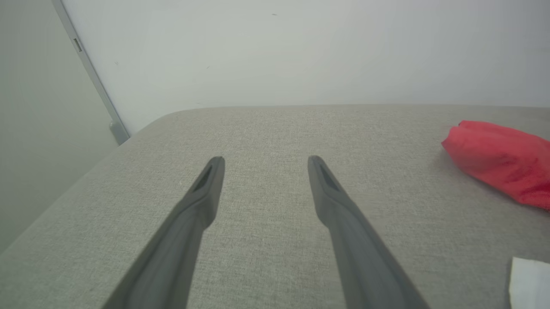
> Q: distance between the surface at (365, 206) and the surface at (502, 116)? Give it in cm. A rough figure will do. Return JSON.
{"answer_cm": 33}
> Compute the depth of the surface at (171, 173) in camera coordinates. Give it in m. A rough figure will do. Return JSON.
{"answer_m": 0.28}
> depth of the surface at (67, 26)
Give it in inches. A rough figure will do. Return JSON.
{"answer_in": 23}
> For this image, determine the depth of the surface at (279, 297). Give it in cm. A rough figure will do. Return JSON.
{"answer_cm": 16}
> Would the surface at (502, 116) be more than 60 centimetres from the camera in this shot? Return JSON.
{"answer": false}
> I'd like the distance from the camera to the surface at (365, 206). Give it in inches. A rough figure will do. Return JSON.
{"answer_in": 8}
